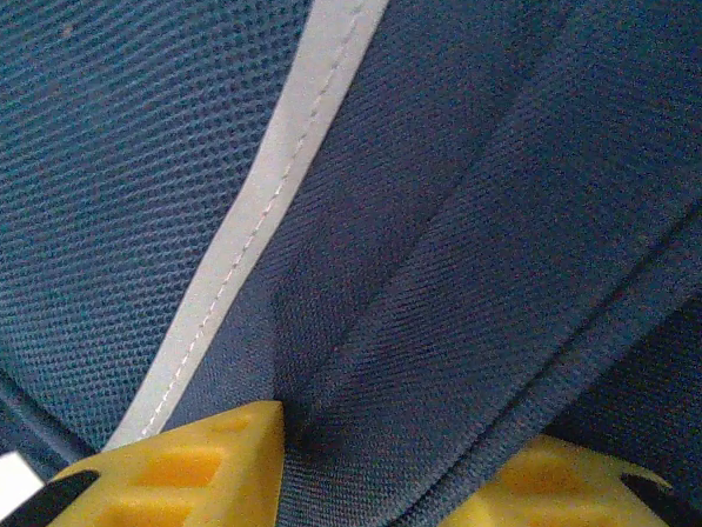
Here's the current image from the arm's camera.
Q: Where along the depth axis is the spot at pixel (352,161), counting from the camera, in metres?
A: I'd say 0.075 m.
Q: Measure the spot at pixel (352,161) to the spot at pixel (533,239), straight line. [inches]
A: Estimated: 1.2 in.
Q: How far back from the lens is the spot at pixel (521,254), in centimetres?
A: That's 6.4 cm.
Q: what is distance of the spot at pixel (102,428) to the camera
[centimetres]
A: Around 11.1 cm.
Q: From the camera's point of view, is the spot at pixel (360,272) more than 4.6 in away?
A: no
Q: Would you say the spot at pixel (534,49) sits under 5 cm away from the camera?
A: no
